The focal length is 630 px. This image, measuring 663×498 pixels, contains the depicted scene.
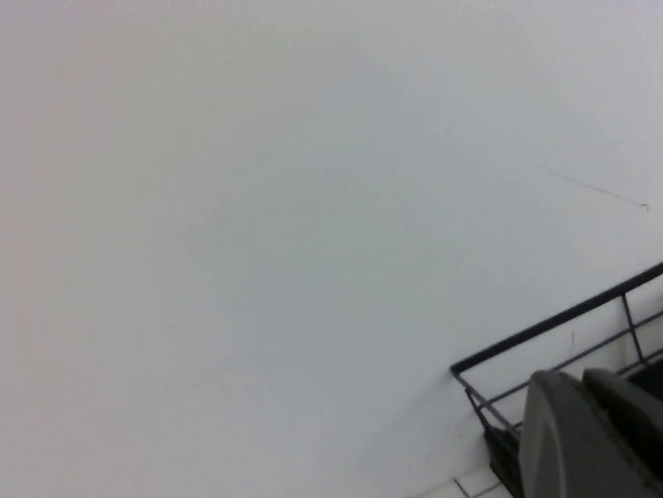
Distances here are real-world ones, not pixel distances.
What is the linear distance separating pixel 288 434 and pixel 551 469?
50.5 centimetres

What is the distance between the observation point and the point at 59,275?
18.67 inches

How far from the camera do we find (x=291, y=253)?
0.519 m

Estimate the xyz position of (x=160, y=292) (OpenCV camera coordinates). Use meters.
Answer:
(-0.137, 0.029, 0.499)

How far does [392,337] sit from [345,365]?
0.164 ft

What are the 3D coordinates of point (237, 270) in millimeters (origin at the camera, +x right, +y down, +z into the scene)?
(-78, 12, 511)

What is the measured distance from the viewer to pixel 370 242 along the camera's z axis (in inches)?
21.15

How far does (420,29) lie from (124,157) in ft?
0.793

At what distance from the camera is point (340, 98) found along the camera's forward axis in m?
0.486

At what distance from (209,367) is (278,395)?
69 mm

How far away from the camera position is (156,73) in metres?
0.443

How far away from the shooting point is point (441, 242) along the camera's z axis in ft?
1.831

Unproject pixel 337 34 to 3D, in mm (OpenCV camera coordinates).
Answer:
(2, -163, 470)

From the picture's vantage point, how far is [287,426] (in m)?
0.578

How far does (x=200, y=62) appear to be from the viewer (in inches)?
17.65

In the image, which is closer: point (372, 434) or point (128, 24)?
point (128, 24)

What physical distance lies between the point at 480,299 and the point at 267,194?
0.230 metres

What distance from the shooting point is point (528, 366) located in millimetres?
638

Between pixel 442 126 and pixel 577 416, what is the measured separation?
1.466 ft
